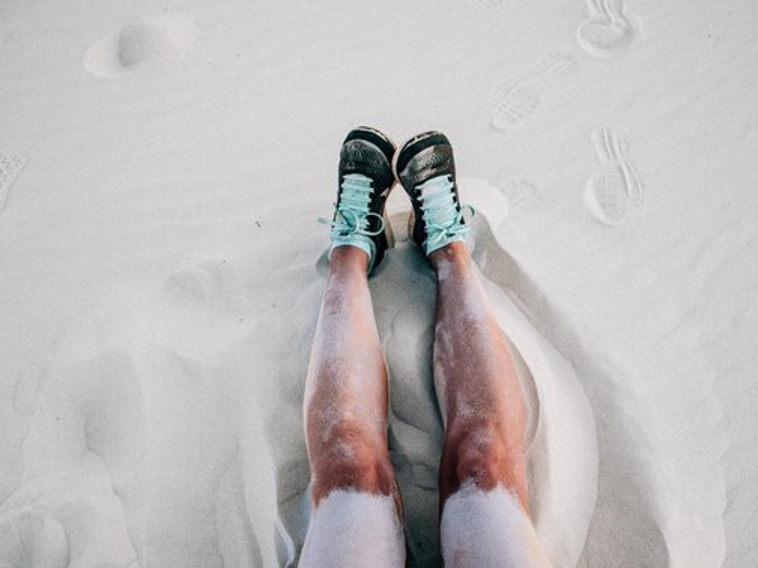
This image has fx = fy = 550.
Depth reading at the sneaker located at x=363, y=194?
86.8 cm
